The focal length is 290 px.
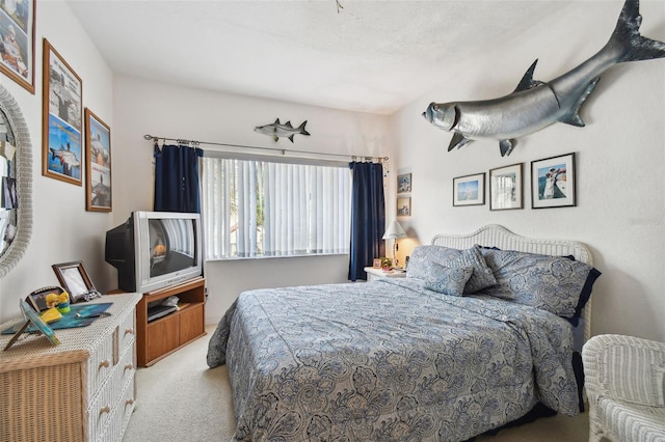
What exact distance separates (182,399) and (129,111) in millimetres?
2880

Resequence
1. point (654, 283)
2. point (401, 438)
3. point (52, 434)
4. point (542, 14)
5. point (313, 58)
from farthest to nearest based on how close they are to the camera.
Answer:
point (313, 58) > point (542, 14) > point (654, 283) > point (401, 438) > point (52, 434)

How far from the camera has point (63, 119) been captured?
1.95 m

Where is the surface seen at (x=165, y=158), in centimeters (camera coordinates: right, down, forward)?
(-182, -69, 315)

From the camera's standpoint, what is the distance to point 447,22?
7.31ft

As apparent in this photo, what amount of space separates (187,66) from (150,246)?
5.93 ft

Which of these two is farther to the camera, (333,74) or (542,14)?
(333,74)

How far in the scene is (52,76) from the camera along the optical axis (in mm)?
1812

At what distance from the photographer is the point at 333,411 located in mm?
1239

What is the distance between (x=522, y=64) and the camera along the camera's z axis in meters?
2.43

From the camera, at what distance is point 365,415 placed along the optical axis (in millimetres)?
1283

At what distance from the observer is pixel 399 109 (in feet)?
13.0

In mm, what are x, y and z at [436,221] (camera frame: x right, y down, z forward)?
(1213, 6, 3348)

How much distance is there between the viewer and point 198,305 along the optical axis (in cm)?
303

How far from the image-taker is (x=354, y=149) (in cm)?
406

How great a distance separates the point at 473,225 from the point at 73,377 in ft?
9.91

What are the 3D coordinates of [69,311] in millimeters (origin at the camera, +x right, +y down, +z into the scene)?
(-1337, 461, 1463)

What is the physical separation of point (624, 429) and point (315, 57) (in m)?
3.16

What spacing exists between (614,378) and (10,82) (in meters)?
3.26

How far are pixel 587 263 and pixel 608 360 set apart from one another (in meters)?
0.78

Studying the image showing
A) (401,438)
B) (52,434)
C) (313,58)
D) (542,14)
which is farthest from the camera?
(313,58)

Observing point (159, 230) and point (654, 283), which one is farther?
point (159, 230)

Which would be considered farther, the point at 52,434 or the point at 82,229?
the point at 82,229
